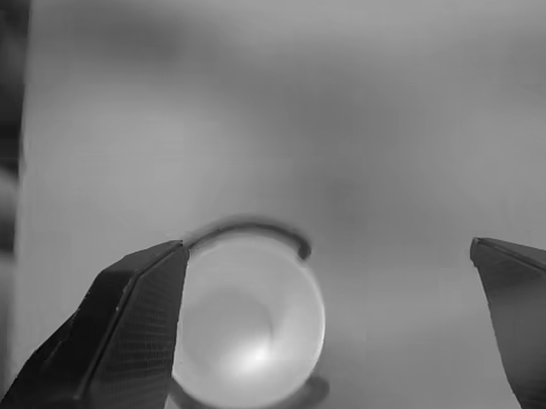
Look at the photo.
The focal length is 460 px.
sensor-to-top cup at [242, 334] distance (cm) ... 30.0
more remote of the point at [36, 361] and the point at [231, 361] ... point at [231, 361]
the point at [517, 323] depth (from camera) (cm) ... 8.2
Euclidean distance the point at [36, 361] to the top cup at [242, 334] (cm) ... 24.7
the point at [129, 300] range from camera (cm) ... 7.0
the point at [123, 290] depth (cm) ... 7.2
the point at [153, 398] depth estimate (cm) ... 7.9
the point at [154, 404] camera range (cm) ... 7.9
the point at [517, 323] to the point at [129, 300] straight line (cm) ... 6.9
